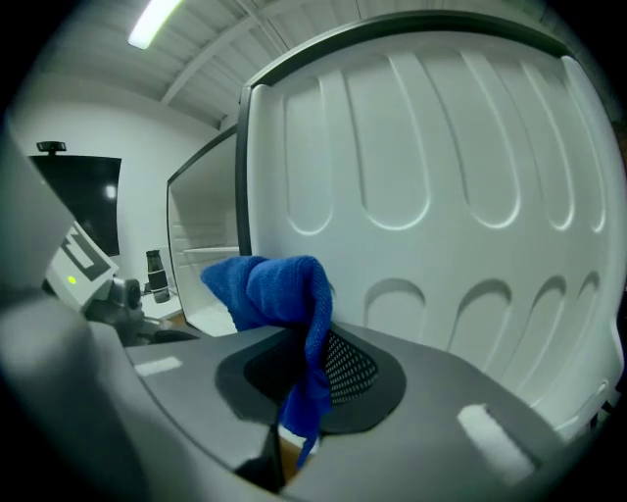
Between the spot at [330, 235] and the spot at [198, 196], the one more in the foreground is the spot at [330, 235].
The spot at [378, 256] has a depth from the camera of 8.7cm.
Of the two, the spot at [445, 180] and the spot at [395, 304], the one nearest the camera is the spot at [445, 180].
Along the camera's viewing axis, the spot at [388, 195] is 8.0cm out.
